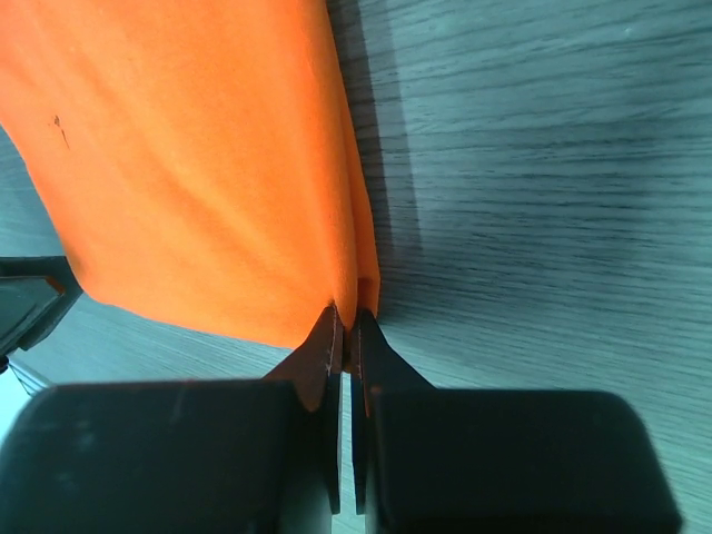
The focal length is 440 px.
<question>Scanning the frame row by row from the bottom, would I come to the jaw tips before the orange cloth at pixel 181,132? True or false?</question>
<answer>True.</answer>
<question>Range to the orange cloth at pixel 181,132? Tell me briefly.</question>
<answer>Along the camera's viewing axis, the orange cloth at pixel 181,132 is 5.8 inches out.</answer>
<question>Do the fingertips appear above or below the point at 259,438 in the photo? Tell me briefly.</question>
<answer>In the photo, the fingertips are above the point at 259,438.</answer>
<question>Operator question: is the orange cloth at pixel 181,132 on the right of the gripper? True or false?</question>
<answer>False.</answer>
